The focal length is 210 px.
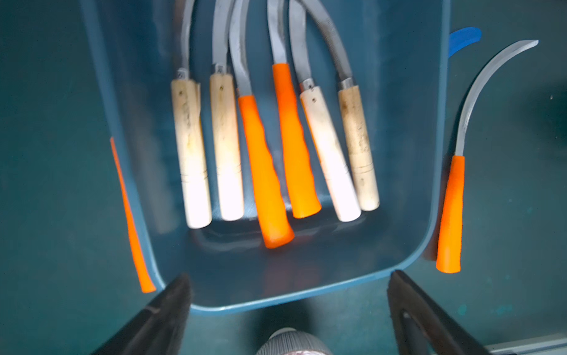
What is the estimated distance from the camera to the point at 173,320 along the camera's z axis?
0.08 meters

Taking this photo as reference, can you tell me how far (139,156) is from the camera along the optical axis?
147mm

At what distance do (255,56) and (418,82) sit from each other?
146 millimetres

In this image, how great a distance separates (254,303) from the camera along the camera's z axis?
0.17m

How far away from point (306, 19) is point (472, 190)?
28.9cm

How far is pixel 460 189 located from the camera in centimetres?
26.2

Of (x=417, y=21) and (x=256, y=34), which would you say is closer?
(x=417, y=21)

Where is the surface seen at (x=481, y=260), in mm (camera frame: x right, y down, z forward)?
(287, 112, 303)

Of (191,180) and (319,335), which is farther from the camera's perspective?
(319,335)

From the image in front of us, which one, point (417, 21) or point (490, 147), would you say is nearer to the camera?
point (417, 21)

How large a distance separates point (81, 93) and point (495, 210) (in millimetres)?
501

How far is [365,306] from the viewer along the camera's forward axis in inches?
11.18

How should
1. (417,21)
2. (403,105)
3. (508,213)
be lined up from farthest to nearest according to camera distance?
(508,213) → (403,105) → (417,21)

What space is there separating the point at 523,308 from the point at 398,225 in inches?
12.77

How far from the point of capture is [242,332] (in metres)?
0.26

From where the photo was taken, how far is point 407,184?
0.20 meters

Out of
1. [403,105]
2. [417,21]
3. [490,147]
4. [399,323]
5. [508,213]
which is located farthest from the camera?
[508,213]

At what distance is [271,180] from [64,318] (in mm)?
259

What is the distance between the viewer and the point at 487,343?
33.8 cm

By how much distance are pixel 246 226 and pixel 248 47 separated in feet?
0.56

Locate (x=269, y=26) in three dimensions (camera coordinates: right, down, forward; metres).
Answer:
(-0.013, -0.130, 0.189)

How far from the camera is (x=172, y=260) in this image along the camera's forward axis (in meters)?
0.17

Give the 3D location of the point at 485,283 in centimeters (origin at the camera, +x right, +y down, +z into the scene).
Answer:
(30.1, 14.8, 31.3)
